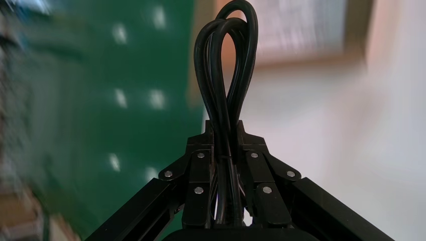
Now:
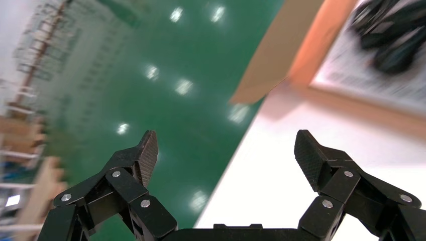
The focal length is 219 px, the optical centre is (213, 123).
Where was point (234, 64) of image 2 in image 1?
[176, 68]
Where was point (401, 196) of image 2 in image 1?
on the gripper
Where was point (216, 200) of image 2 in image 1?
hidden
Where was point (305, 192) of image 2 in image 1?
hidden
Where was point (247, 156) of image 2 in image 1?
hidden
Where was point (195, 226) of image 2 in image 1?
hidden
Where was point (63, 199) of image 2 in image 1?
on the gripper
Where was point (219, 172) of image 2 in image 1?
hidden
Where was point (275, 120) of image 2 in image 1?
hidden
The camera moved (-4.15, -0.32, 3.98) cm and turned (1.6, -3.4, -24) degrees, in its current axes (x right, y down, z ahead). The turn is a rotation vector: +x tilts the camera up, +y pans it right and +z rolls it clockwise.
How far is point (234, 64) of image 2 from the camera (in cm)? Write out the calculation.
Same point in image 1: (176, 68)
Lens distortion: small
With the camera's turn undone = (176, 68) rotated by (-1.6, 3.4, 24) degrees = (213, 67)
Parallax in x = 213 - 234 = -21 px
Pixels from centre = 213 - 213 = 0 px
Depth = (focal length × move right - pixels from centre × move ahead) / parallax = (219 × (-4.15) - 0 × 3.98) / (-21) = (-908.85 - 0) / (-21) = -908.85 / (-21) = 43.3 cm
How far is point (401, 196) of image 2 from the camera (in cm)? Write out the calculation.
Same point in image 1: it moves with the camera, so can't triangulate
Depth ≈ 9.0 cm
